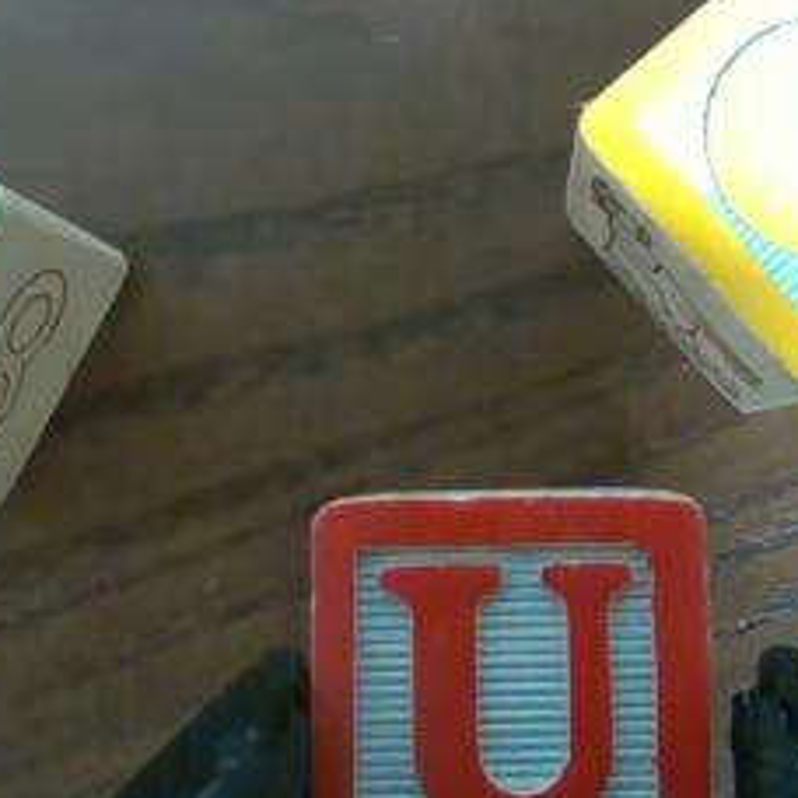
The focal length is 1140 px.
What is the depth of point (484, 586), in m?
0.085
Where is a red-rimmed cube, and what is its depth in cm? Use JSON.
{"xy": [505, 628], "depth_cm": 8.5}
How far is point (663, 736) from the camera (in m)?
0.084
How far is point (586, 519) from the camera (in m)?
0.087
